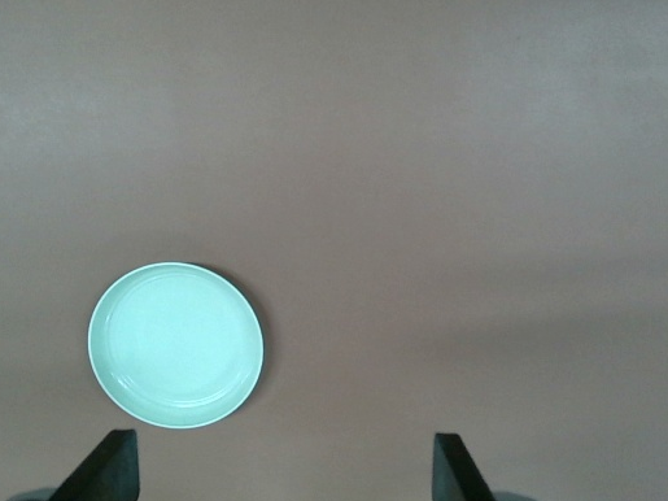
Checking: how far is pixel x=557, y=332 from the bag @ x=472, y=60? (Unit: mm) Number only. not visible
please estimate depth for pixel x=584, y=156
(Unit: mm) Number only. 573
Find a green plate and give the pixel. x=177, y=343
